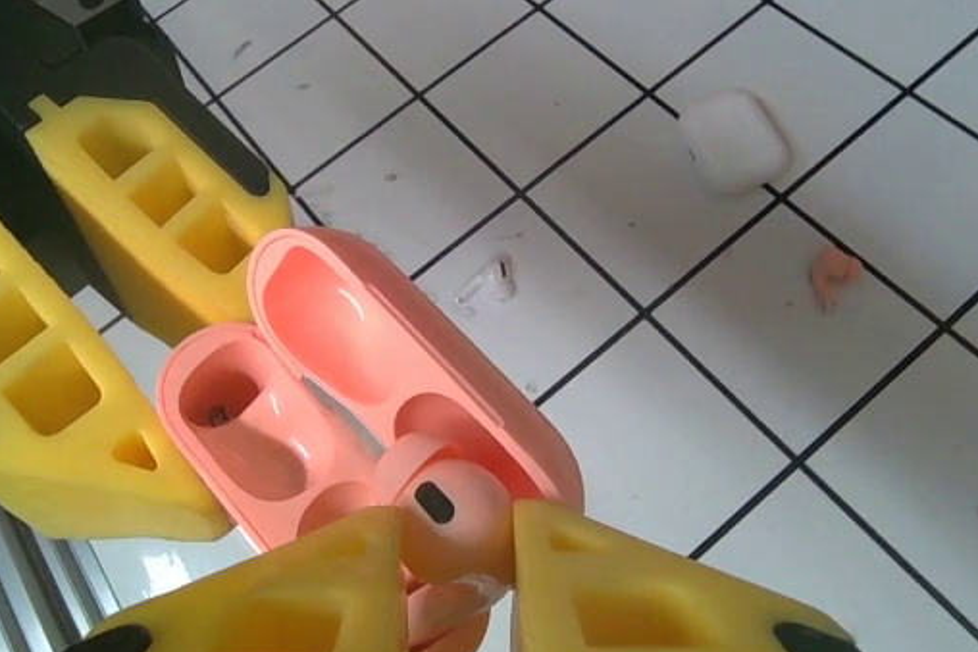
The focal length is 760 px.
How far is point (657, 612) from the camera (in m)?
0.070
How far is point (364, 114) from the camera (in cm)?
48.4
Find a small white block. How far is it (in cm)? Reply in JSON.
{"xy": [736, 143], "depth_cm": 41.0}
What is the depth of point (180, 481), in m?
0.108
